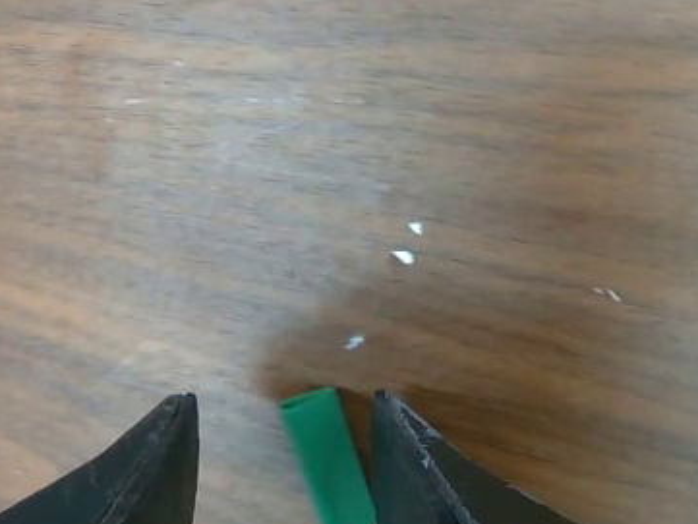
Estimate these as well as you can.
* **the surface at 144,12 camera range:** 6 inches
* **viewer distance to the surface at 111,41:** 6 inches
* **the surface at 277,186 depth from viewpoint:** 6 inches
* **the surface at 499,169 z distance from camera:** 6 inches
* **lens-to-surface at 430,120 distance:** 6 inches
